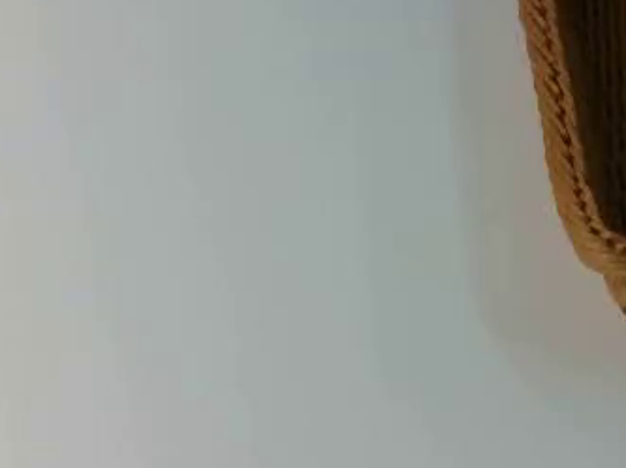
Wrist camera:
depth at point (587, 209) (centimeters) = 45.8
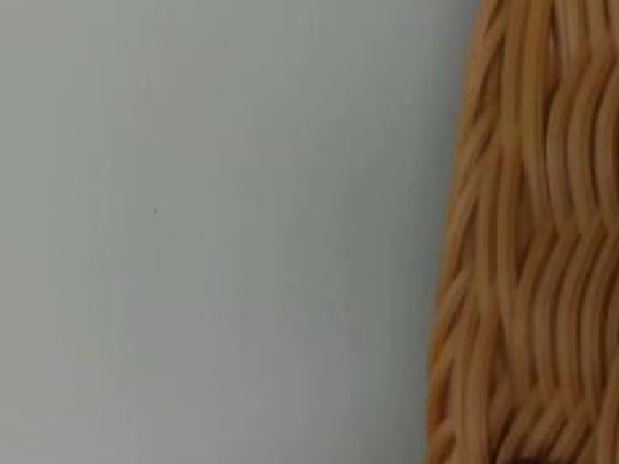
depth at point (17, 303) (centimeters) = 17.6
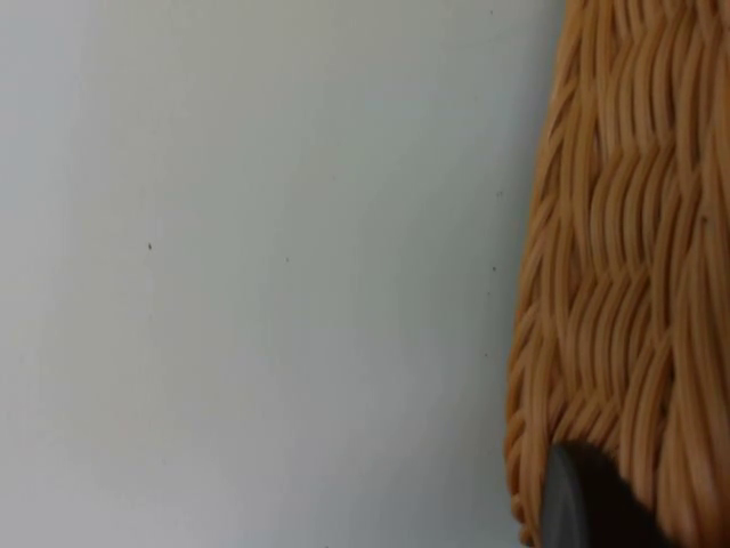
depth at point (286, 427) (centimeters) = 19.4
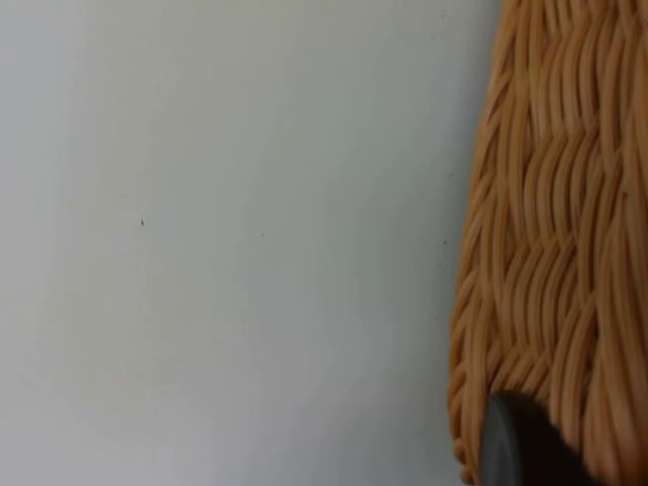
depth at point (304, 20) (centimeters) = 20.1
